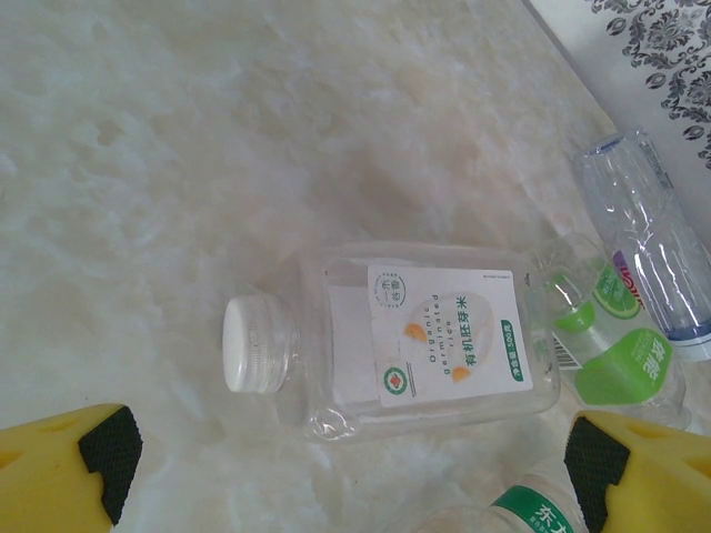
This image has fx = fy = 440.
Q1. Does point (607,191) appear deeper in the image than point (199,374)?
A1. yes

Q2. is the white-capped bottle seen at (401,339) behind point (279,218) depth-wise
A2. no

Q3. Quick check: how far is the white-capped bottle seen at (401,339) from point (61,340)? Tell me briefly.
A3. Around 140 mm, point to point.

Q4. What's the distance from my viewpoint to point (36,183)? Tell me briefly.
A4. Roughly 186 mm.

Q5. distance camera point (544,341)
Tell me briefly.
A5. 226 mm.

